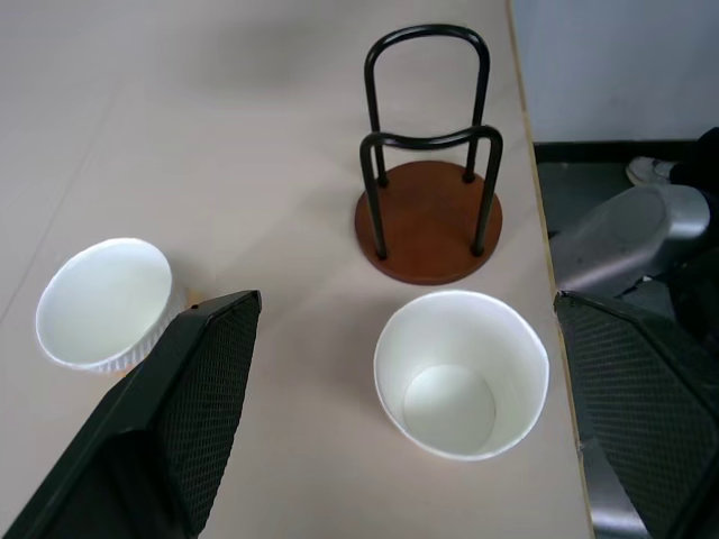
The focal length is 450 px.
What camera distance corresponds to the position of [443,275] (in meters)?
0.30

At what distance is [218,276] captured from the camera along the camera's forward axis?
33.1cm

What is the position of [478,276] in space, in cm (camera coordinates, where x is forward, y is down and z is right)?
(30.4, 0.4, 8.1)

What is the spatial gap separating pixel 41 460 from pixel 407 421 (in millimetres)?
238

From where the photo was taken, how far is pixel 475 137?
19.9cm

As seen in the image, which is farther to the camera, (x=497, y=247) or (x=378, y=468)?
(x=497, y=247)

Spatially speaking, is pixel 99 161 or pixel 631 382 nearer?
pixel 631 382

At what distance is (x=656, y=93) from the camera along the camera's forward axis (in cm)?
90.8

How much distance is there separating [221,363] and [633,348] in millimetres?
72

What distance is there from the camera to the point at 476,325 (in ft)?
0.73

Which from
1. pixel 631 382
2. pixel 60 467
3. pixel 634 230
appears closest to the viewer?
pixel 60 467

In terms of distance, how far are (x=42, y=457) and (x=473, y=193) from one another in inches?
13.54

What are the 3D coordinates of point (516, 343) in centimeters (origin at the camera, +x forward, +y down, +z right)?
(21.2, 3.4, 7.5)

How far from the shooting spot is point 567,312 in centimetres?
10.0

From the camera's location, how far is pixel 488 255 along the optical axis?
303 millimetres

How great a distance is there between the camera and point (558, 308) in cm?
10.5

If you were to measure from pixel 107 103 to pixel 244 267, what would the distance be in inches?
10.74

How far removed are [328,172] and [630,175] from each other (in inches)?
37.84

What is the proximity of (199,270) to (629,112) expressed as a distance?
3.298 ft

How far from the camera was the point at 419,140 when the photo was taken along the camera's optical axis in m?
0.20

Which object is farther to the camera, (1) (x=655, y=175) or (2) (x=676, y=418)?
(1) (x=655, y=175)

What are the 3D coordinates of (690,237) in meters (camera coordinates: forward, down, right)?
(0.371, -0.029, 0.281)

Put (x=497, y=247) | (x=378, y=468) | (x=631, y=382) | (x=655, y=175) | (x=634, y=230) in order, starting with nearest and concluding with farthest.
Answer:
(x=631, y=382) < (x=378, y=468) < (x=497, y=247) < (x=634, y=230) < (x=655, y=175)
